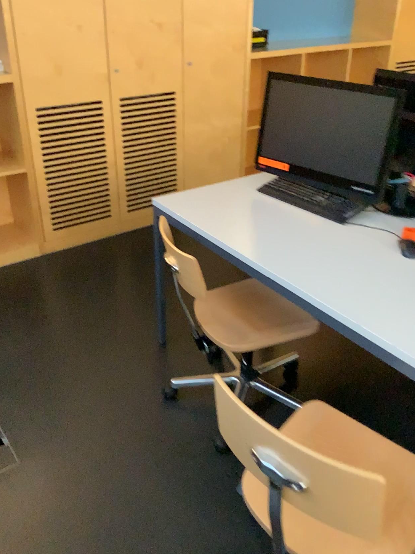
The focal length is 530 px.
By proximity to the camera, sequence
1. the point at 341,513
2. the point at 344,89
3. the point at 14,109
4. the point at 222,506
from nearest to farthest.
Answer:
the point at 341,513
the point at 222,506
the point at 344,89
the point at 14,109

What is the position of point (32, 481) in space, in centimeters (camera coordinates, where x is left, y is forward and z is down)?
(60, 182, 69)

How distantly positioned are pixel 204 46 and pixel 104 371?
2.26 meters

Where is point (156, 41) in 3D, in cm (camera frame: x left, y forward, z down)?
(31, 323, -146)

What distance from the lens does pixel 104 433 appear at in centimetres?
201

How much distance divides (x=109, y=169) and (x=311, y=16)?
231 cm

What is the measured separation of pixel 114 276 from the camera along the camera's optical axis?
3059 mm

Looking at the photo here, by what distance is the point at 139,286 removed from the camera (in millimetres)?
2964

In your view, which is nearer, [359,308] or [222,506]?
[359,308]

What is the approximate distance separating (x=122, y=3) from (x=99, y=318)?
1.81 meters

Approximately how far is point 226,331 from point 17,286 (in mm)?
1567

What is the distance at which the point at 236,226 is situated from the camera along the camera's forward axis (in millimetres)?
1909

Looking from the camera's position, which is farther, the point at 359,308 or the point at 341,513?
the point at 359,308

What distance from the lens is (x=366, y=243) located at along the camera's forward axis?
181 centimetres

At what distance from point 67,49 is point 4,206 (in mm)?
1102

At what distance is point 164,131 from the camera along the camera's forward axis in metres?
3.53

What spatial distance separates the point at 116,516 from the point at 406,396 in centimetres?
123

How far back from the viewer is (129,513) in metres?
1.72

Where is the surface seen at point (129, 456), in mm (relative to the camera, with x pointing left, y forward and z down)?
(280, 1920, 641)

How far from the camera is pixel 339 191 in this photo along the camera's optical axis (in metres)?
2.11

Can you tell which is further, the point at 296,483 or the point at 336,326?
the point at 336,326

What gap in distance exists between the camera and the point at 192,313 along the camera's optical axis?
2.00 m

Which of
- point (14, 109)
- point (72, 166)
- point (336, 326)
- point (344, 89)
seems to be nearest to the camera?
point (336, 326)
